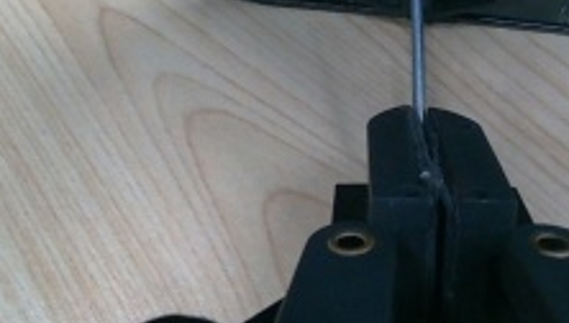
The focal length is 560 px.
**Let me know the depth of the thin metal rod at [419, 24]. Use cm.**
9.8 cm

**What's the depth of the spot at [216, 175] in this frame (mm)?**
125 mm

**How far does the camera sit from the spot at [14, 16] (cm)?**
16.0 cm

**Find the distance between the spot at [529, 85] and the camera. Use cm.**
12.3 cm

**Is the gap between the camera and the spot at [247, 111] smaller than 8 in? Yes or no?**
Yes

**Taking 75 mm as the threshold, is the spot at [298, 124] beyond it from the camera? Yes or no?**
Yes

